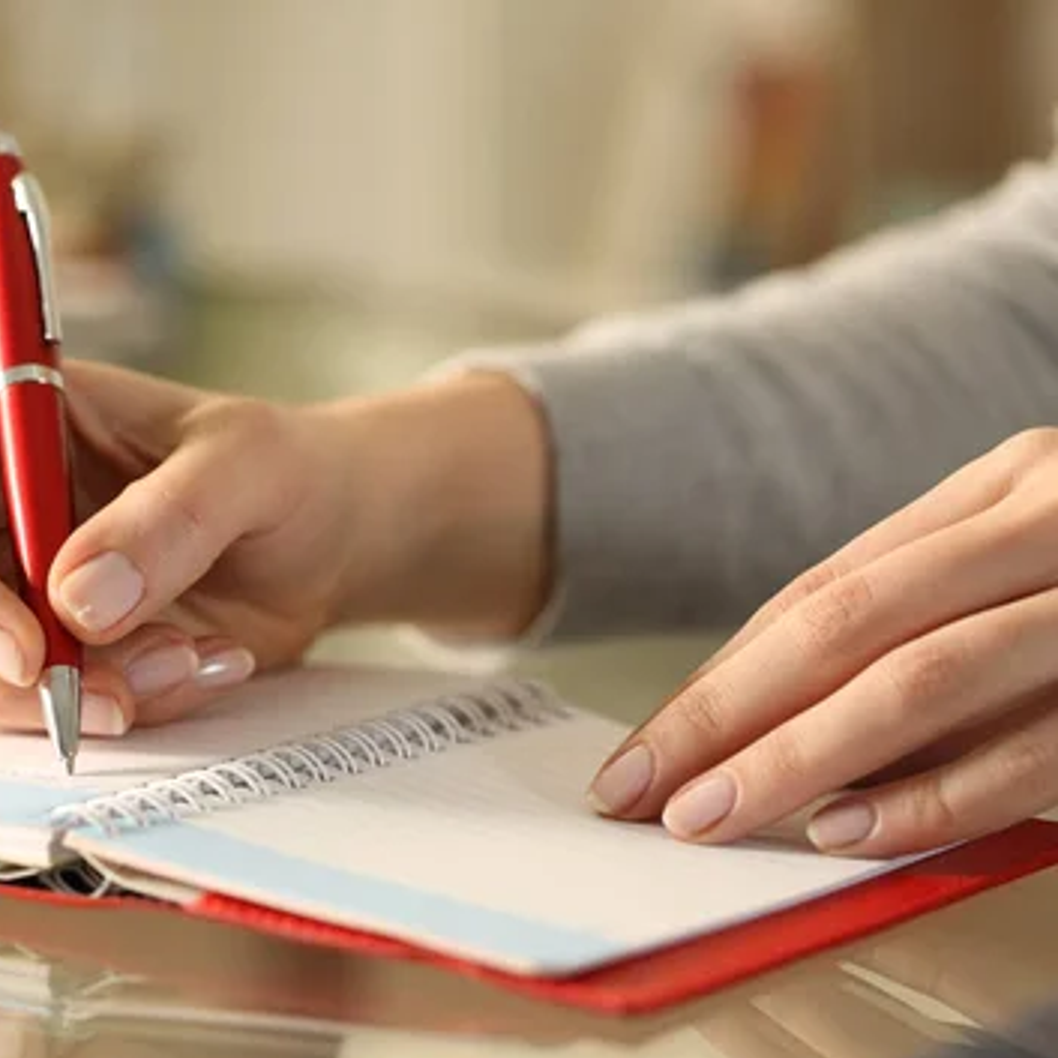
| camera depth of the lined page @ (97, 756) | 34 in. |
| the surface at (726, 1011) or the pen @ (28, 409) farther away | The pen @ (28, 409). |
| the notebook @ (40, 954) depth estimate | 32 in. |
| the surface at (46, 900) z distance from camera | 32 in. |
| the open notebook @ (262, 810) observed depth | 33 in. |
